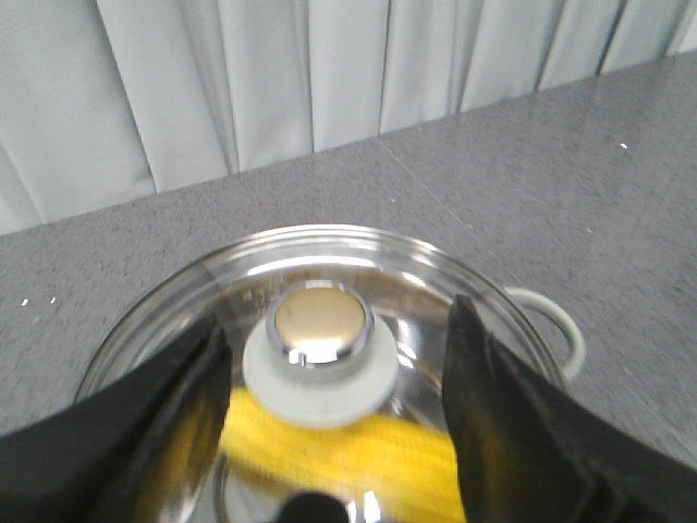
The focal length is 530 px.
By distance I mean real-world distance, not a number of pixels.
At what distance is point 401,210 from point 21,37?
0.37 m

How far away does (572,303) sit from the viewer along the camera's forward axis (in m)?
0.48

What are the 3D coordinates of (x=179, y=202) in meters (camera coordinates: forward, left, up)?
(0.580, 0.184, 0.038)

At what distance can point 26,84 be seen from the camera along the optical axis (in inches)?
17.91

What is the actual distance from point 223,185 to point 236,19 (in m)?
0.18

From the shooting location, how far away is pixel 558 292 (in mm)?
490

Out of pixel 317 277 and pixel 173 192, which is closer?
pixel 317 277

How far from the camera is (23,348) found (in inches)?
17.34

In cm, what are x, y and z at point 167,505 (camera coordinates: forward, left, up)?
(8.2, 2.8, -4.1)

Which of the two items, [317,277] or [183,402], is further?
[317,277]

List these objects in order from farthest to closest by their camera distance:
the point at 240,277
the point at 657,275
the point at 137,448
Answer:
the point at 657,275
the point at 240,277
the point at 137,448

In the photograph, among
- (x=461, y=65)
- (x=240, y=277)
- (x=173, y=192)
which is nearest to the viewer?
(x=240, y=277)

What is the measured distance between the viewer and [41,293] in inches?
18.99

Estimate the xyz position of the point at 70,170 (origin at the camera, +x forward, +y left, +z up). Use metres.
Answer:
(0.525, 0.272, 0.065)

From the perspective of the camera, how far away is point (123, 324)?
28.5cm

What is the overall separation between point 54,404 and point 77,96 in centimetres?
26.5

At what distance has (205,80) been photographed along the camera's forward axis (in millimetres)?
537

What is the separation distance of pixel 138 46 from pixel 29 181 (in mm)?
171

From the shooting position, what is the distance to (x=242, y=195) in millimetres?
590

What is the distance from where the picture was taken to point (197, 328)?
106mm

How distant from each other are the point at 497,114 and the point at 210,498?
1.971ft

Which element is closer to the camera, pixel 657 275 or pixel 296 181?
pixel 657 275

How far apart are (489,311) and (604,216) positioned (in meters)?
0.34
